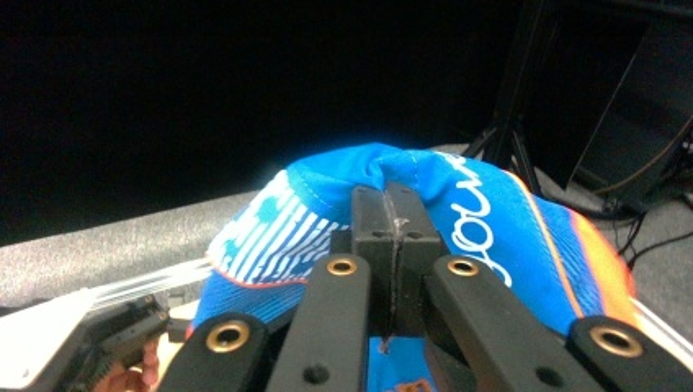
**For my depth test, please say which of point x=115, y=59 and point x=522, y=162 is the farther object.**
point x=522, y=162

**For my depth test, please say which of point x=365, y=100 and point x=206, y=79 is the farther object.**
point x=365, y=100

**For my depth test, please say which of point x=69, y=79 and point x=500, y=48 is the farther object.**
point x=500, y=48

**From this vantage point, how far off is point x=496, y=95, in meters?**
Somewhere near 1.372 m.

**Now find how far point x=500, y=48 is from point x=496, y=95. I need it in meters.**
Around 0.187 m, point to point.

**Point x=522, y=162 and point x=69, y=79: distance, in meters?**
That's roughly 1.487 m.

